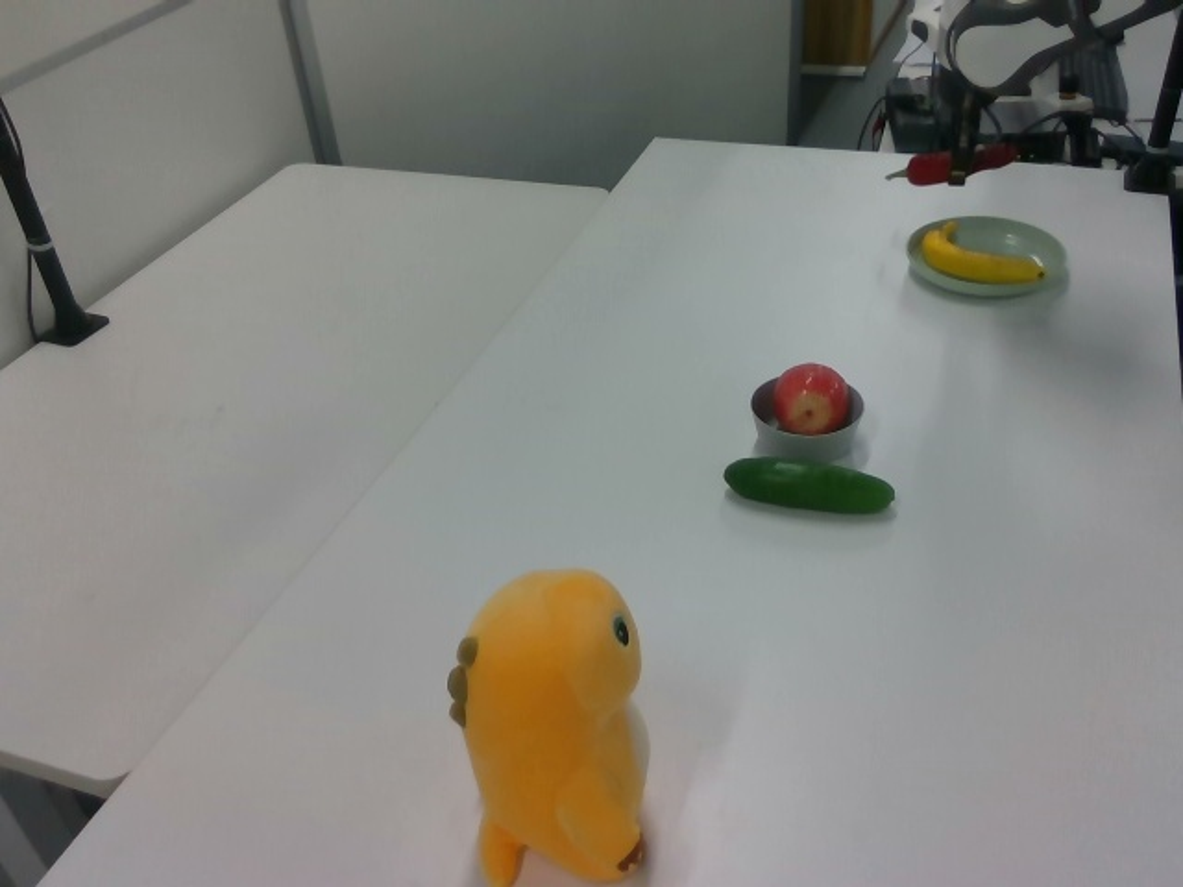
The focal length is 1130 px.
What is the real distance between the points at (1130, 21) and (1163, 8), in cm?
3.1
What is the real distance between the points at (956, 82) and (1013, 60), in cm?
19.7
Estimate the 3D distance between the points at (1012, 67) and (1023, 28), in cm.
4.2
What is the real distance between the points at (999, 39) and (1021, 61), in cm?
3.2
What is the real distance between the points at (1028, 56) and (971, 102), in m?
0.217
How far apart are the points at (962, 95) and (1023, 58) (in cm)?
21.0
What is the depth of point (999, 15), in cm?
112.9
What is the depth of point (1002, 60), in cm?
114.4
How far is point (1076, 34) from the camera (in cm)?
108.1
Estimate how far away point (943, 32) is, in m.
1.294
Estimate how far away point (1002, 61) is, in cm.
114.5
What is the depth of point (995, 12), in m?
1.134
